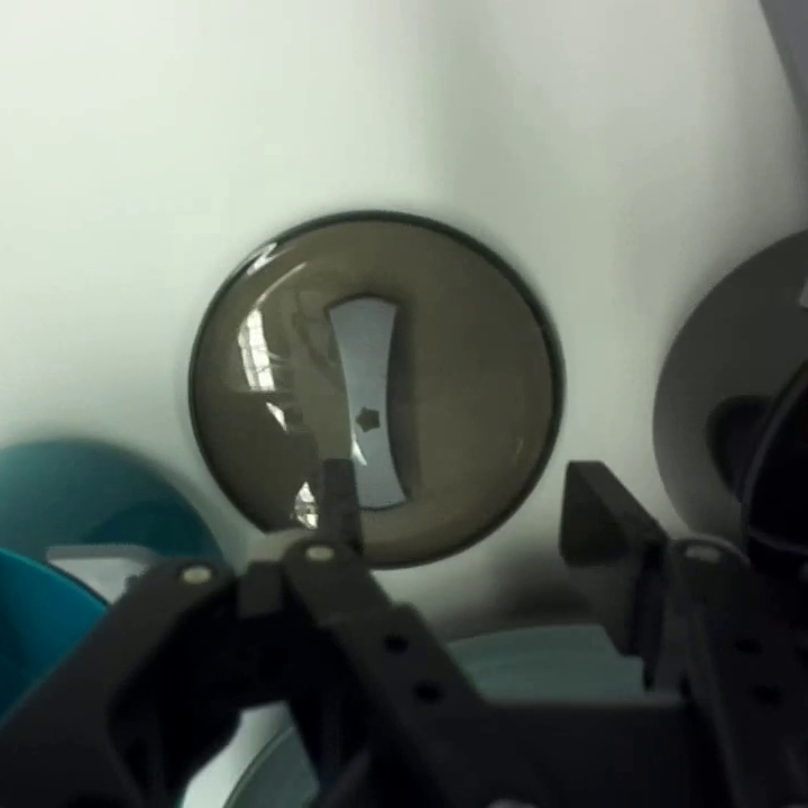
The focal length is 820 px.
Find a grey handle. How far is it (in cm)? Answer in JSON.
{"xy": [363, 318], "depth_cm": 23.8}
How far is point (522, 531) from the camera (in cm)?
26.5
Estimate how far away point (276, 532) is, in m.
0.27
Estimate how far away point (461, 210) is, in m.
0.24
